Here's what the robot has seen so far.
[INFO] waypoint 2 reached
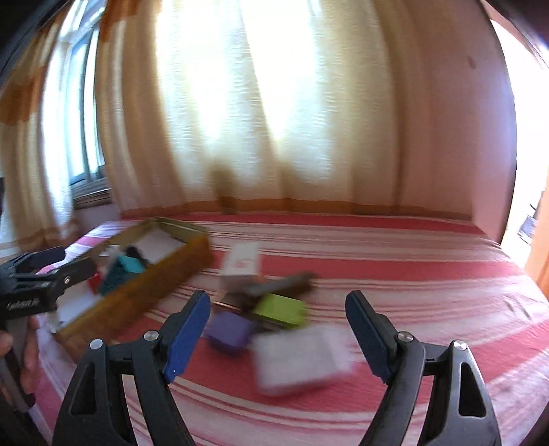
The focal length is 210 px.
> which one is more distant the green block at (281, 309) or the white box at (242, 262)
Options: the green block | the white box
the white box
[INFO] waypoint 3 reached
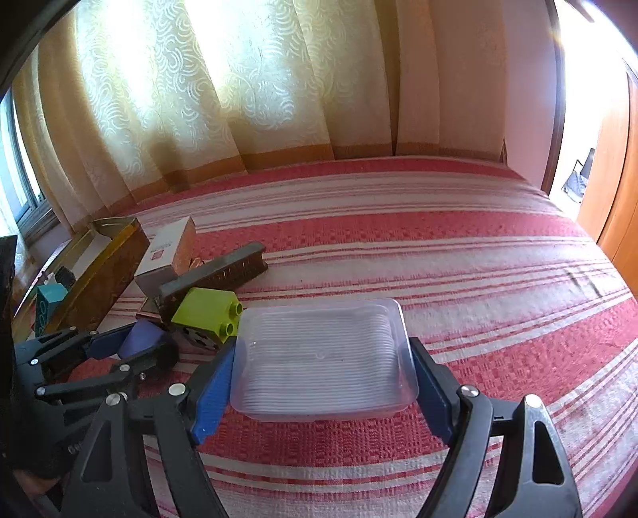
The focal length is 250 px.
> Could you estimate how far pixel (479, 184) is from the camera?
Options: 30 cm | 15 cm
30 cm
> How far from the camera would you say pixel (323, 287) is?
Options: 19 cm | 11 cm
19 cm
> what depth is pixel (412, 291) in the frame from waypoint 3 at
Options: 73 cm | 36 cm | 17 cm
17 cm
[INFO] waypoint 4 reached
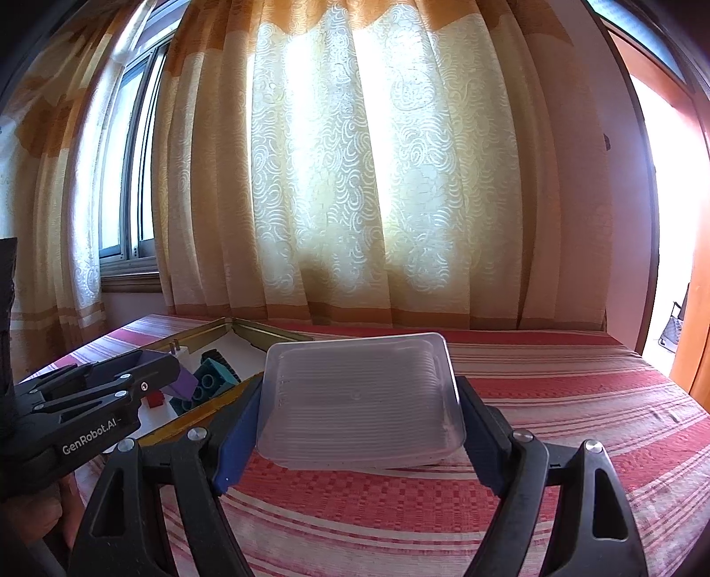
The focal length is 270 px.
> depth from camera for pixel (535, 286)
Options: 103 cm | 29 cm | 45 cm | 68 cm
45 cm
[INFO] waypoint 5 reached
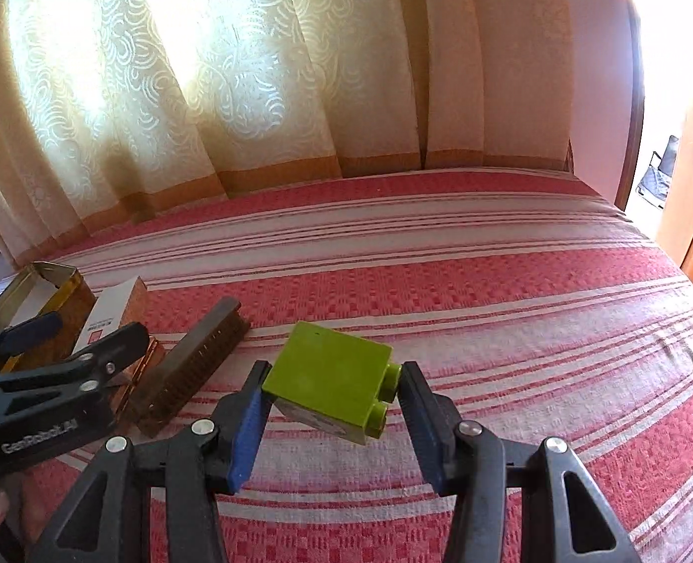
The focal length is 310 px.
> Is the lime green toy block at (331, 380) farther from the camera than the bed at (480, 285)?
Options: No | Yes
No
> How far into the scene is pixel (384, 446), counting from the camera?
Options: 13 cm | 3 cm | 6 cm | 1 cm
13 cm
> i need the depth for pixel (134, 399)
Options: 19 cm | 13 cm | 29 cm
13 cm
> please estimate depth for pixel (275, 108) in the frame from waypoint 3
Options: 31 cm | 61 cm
31 cm
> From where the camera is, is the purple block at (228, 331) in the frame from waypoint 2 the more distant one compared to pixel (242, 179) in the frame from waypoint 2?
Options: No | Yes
No
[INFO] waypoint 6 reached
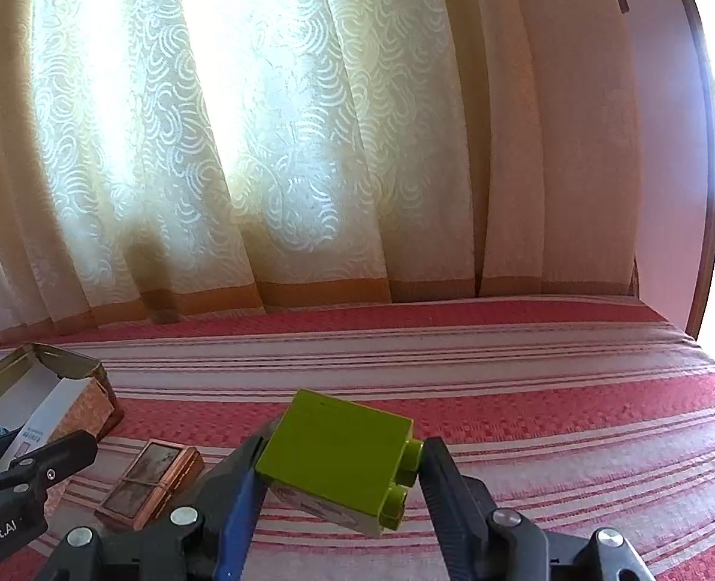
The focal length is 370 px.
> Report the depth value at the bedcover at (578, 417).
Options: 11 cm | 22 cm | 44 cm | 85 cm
22 cm
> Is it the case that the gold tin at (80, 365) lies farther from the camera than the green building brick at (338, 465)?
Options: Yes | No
Yes
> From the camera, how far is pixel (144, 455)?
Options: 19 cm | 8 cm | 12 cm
19 cm
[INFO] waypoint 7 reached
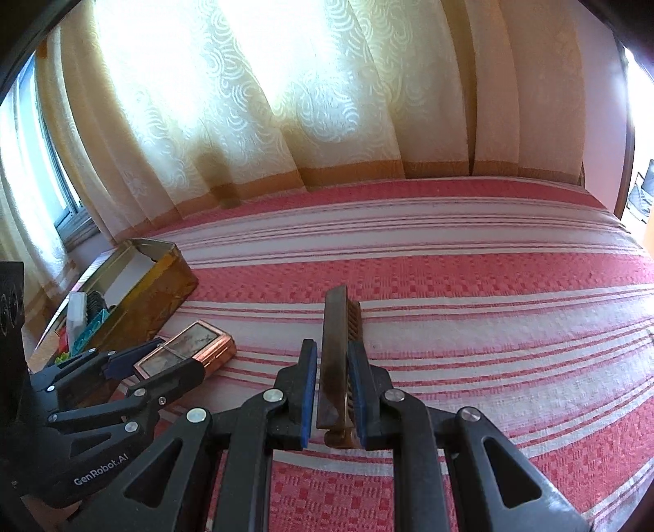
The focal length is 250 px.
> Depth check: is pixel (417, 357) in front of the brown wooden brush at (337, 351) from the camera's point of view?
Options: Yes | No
No
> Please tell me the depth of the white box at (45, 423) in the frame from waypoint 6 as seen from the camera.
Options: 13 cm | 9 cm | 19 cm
13 cm
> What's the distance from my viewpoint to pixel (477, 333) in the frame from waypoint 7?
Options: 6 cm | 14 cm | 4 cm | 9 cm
14 cm
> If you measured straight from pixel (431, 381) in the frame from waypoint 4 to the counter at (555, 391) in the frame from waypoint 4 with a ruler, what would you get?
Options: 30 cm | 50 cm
30 cm
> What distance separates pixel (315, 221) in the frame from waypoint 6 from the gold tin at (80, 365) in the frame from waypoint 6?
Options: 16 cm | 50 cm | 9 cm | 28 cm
28 cm
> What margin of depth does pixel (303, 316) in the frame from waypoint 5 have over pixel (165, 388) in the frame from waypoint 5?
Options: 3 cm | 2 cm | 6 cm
6 cm
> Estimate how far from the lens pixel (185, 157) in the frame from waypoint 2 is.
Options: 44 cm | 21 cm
44 cm
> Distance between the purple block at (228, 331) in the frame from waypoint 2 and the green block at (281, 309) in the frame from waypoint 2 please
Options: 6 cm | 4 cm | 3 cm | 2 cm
6 cm
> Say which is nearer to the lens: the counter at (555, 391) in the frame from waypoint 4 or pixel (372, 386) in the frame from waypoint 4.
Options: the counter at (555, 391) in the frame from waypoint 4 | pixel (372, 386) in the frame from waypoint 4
pixel (372, 386) in the frame from waypoint 4
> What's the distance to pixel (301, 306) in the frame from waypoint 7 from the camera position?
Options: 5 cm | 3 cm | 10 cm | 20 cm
20 cm
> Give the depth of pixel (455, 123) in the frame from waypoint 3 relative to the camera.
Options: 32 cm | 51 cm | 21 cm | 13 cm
32 cm
